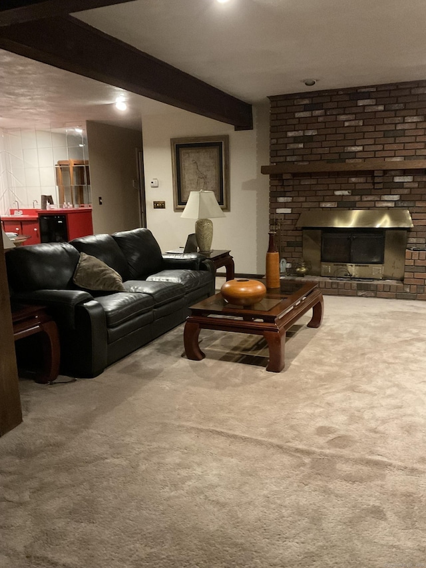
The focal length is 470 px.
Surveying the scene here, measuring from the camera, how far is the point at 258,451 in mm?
2293

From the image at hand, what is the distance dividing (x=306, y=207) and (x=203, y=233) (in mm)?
1548

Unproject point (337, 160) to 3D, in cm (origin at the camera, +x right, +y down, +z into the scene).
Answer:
(152, -151, 582)

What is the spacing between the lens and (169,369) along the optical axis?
3.38 m

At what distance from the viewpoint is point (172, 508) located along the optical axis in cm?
188

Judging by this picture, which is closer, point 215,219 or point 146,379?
point 146,379

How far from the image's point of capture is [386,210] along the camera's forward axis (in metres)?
5.68

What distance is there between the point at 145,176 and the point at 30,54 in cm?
429

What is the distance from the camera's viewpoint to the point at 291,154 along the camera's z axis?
6.02m

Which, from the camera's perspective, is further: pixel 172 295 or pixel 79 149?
pixel 79 149

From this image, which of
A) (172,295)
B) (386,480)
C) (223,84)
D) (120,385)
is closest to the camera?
(386,480)

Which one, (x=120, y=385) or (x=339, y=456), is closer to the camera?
(x=339, y=456)

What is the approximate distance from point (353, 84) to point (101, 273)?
12.2ft

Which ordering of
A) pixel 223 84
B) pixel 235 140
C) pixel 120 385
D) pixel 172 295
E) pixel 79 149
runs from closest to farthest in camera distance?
1. pixel 120 385
2. pixel 172 295
3. pixel 223 84
4. pixel 235 140
5. pixel 79 149

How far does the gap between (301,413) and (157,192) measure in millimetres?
5366

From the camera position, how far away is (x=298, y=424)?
2.54m

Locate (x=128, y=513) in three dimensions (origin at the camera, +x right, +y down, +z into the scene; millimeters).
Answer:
(-333, 898, 1860)

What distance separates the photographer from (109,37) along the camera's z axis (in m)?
3.54

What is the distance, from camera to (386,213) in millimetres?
5648

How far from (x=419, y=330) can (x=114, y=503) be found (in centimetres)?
324

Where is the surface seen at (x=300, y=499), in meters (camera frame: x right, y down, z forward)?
(0.35, 0.87, 1.92)

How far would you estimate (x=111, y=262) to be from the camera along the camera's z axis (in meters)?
4.25

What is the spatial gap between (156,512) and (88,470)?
1.49 feet
